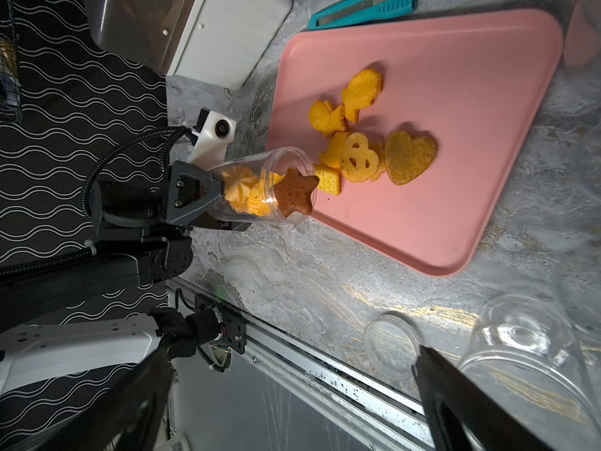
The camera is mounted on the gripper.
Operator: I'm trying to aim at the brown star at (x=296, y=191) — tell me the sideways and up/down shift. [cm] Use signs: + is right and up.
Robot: (-0.1, 0.8)
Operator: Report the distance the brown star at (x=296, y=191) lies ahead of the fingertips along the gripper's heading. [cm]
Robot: 15.1
